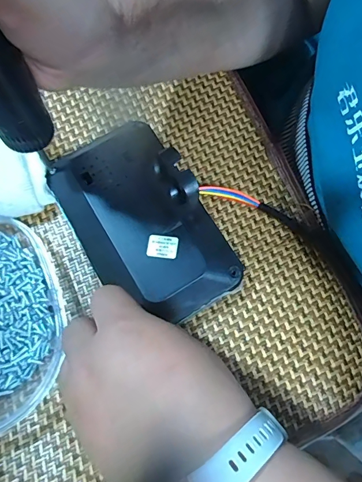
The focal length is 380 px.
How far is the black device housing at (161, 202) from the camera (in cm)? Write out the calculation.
Opposite edges: (97, 138), (193, 314)
Actual span ≈ 14.0 cm
Apparent span = √((193 - 97)² + (314 - 138)²) = 200 px
Depth = focal length × actual span / apparent span = 380 × 14.0 / 200 = 26.6 cm
